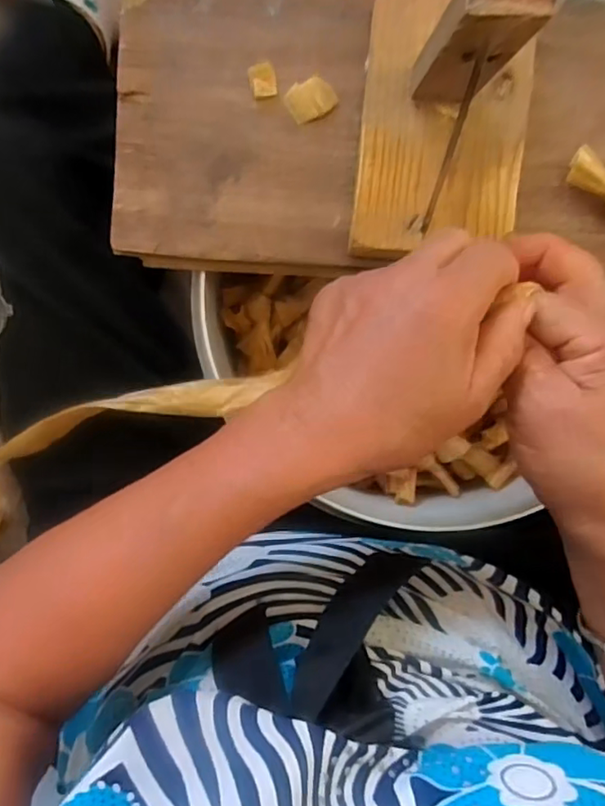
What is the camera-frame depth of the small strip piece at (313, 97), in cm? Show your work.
Opposite edges: (288, 112), (332, 87)
Real span across the line of sight ≈ 2.9 cm
Span in pixels = √((332 − 288)² + (112 − 87)²) = 51 px
Focal length ≈ 590 px
Distance from the camera = focal length × real span ÷ span in pixels = 590 × 2.9 ÷ 51 = 33.5 cm
